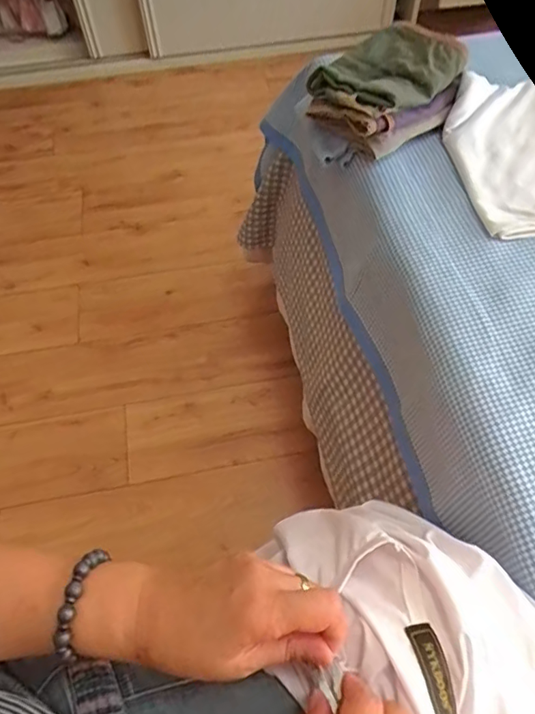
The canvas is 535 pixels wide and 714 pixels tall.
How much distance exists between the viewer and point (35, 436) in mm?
950

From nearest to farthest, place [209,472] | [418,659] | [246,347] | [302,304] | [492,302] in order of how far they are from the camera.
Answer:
[418,659] < [492,302] < [302,304] < [209,472] < [246,347]

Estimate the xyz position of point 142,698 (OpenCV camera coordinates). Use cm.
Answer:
(-8.4, 23.0, 33.8)

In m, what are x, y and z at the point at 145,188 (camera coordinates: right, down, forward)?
(-0.280, -0.386, 1.155)

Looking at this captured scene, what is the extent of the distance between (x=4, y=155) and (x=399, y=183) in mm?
1127

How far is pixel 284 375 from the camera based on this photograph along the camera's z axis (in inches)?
38.71

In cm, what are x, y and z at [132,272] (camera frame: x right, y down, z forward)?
(-30.0, -18.6, 111.2)

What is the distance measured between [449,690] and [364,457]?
31.8 cm

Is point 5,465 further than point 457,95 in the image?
Yes

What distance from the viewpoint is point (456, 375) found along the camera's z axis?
478mm

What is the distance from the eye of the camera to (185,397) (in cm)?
96.9

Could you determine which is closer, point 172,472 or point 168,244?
point 172,472

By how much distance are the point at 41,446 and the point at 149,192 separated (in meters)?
0.61

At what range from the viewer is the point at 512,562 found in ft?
1.53

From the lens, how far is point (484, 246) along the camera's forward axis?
1.624 feet

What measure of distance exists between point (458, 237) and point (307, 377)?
0.33m

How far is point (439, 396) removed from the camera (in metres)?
0.49

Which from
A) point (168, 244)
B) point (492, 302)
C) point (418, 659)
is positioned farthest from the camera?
point (168, 244)

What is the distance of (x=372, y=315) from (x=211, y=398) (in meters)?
0.49

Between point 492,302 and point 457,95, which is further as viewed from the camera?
point 457,95

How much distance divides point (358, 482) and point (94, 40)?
3.398ft

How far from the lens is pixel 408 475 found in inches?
20.84

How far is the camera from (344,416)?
0.65 meters
